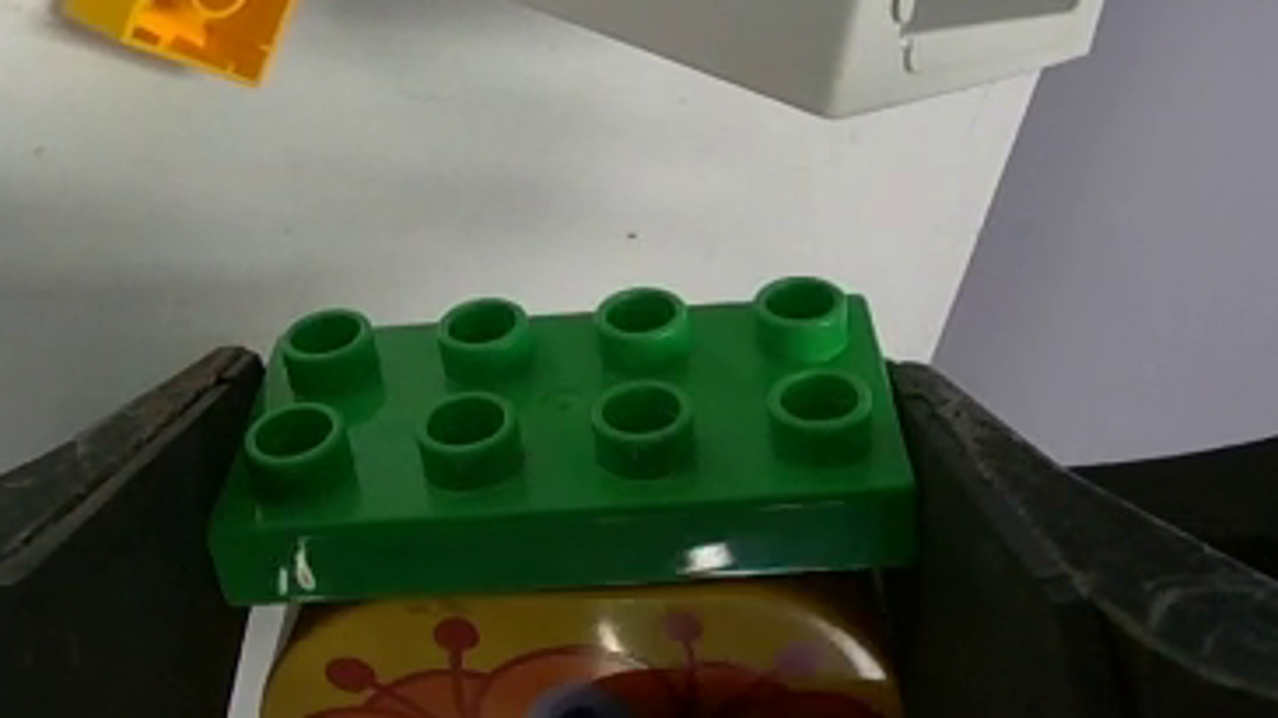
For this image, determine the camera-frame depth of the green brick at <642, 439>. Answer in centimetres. 12.0 cm
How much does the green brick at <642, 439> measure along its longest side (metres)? 0.060 m
